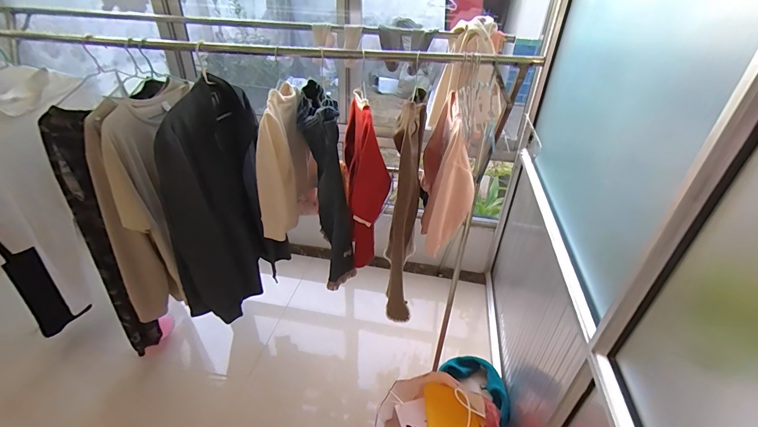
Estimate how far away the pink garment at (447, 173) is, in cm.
107.0
